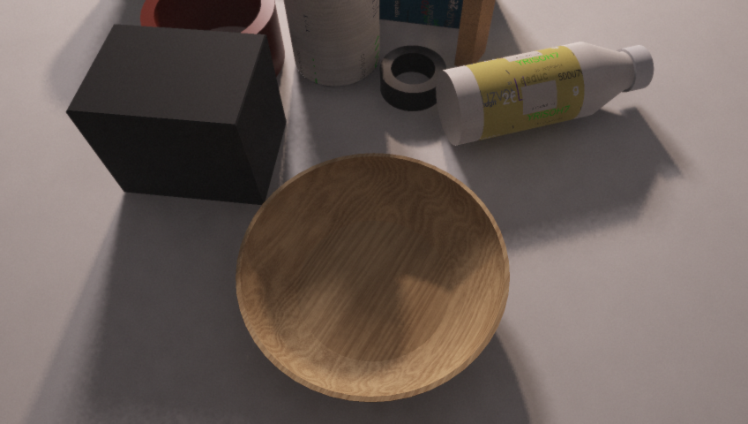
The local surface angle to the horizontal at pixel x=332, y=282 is 0°.
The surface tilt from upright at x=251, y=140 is 0°.
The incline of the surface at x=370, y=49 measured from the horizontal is 90°.
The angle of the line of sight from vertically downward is 32°.
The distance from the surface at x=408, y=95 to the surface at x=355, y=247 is 12.1 centimetres.
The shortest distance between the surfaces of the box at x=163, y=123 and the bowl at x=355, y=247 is 2.0 centimetres.
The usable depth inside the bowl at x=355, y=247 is 3.2 centimetres.
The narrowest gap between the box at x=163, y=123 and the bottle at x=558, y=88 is 10.7 centimetres.
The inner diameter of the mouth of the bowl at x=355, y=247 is 14.1 centimetres.
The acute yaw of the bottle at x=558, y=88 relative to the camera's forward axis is 77°.
